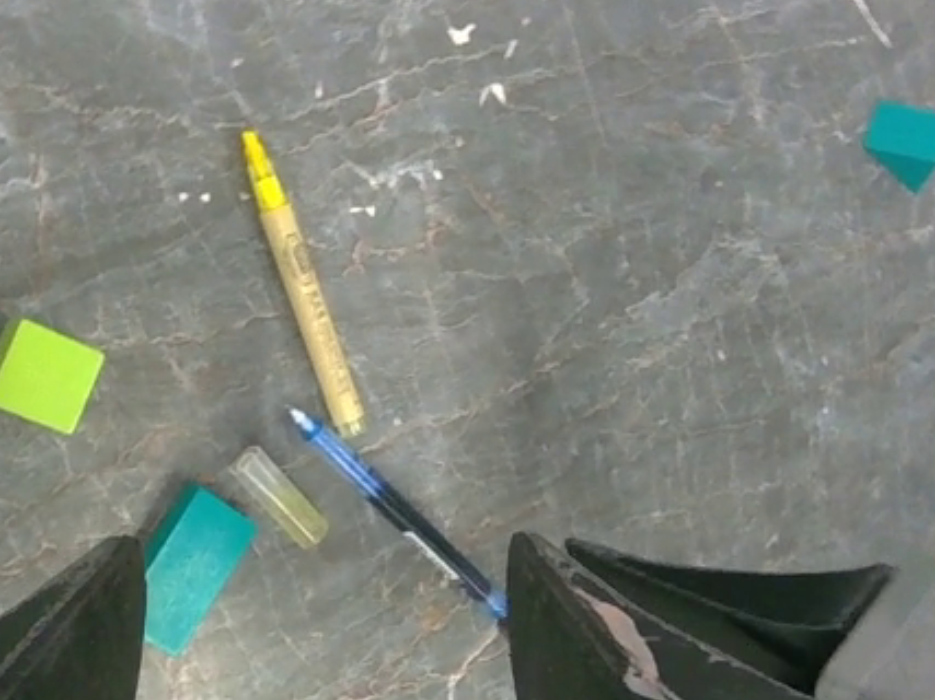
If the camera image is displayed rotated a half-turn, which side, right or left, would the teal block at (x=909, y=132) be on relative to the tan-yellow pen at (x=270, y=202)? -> left
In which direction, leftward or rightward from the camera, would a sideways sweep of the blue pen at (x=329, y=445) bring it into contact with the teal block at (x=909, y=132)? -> rightward
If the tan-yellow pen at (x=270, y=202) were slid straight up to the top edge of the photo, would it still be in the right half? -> no
